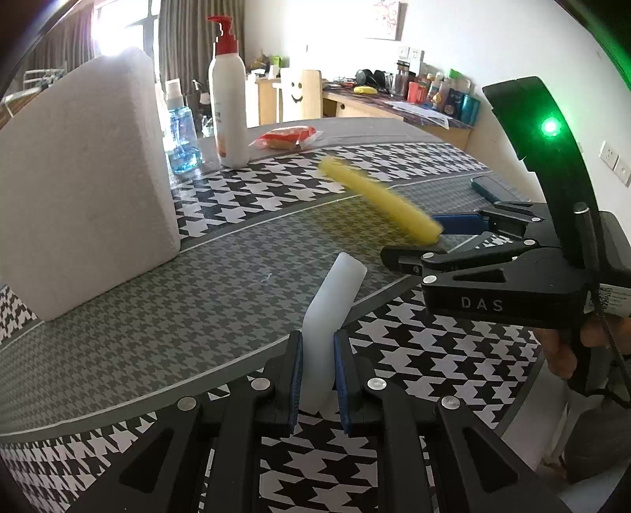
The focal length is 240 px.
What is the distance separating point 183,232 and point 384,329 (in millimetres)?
164

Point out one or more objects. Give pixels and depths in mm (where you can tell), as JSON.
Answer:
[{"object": "blue spray bottle", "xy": [180, 130], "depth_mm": 204}, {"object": "sleeve", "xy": [379, 197], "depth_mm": 181}, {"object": "red snack packet", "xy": [288, 136], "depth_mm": 267}, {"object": "white pump bottle", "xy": [229, 103], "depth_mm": 185}, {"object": "houndstooth table", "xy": [118, 316], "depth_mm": 119}, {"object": "large white foam block", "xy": [79, 190]}]

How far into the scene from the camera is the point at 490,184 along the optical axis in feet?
0.87

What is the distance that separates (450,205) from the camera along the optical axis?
22.7 cm

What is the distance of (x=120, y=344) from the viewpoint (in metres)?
0.11

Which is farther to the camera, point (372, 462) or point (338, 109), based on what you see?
point (338, 109)

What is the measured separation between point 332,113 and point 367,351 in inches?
37.78

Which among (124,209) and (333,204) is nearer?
(124,209)

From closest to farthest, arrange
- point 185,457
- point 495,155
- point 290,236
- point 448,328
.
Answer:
point 185,457, point 448,328, point 290,236, point 495,155

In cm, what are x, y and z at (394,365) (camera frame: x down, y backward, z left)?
(4.8, -11.8, -4.1)

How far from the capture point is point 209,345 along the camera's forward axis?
117 millimetres

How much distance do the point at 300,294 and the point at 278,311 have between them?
17 millimetres

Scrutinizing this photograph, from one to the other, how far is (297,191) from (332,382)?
0.17 meters

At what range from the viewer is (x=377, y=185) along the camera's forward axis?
0.604 ft

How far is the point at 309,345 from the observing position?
118mm

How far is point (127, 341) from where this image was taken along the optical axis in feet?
0.36

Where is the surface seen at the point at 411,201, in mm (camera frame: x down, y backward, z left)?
(-73, -220, -94)

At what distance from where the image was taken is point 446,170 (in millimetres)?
295
